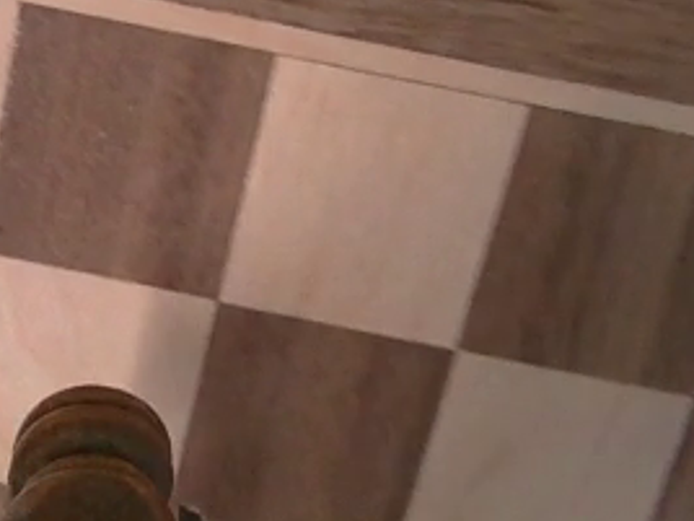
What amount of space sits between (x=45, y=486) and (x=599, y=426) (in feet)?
0.255

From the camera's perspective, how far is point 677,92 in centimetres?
13.6

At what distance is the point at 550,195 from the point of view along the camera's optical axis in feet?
0.453

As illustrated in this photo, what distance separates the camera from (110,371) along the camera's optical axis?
0.449 ft

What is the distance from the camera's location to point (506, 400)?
5.72 inches

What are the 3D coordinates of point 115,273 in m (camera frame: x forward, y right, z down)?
(0.133, -0.028, 0.002)

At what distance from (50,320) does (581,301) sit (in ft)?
0.209

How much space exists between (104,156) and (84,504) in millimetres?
49

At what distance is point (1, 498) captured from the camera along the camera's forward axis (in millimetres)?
140

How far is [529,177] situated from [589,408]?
3.1 cm

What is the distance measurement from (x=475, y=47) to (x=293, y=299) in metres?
0.036

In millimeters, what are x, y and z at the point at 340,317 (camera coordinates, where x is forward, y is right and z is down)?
(139, -1, 7)

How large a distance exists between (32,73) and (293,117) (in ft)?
0.101

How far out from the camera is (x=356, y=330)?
140 mm

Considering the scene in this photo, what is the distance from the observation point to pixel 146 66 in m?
0.126

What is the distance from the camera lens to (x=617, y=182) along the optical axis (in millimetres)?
139

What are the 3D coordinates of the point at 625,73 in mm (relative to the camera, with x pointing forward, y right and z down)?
(135, 30, -21)

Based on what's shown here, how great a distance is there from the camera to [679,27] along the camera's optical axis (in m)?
0.134
